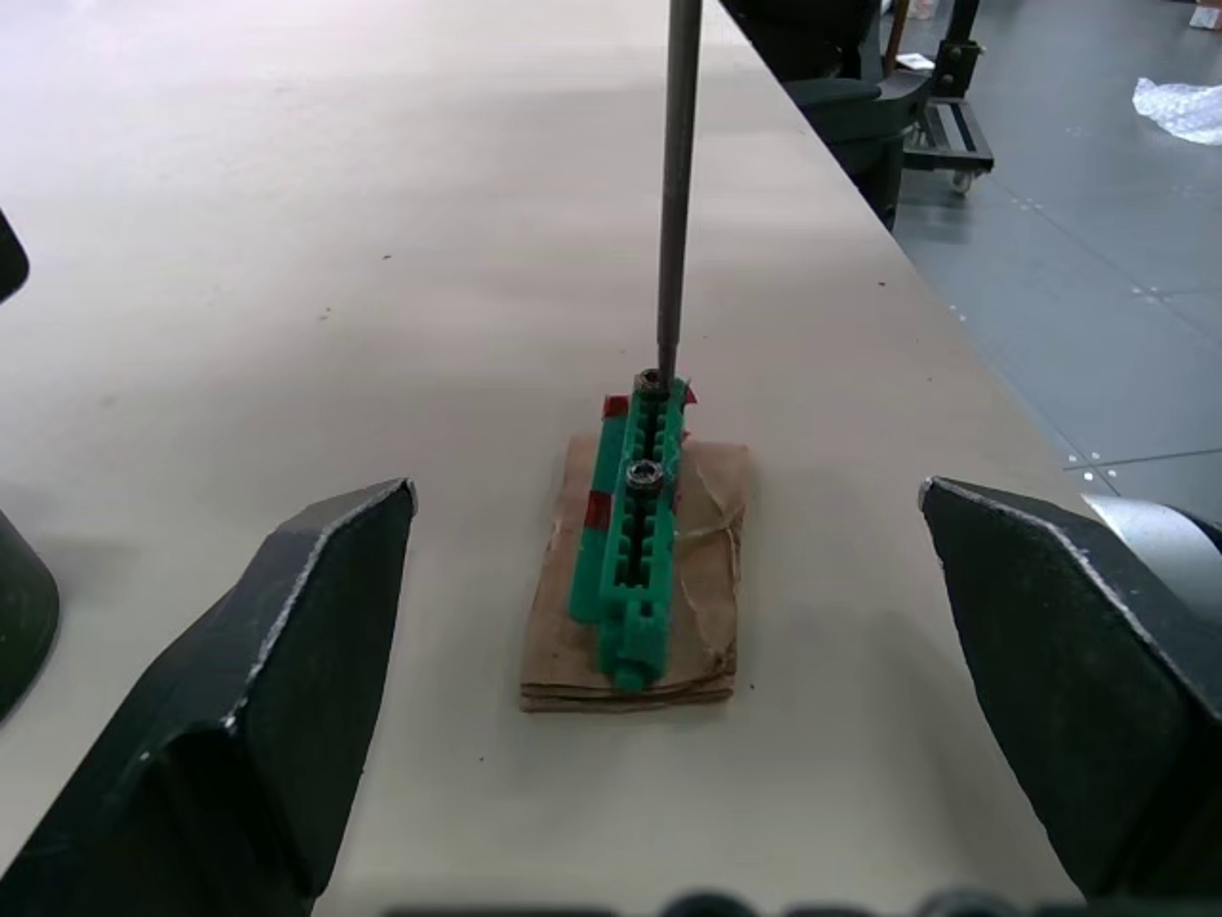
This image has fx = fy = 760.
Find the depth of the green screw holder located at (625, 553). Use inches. Roughly 3.8 in.
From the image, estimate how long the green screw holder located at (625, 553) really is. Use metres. Roughly 0.044 m.
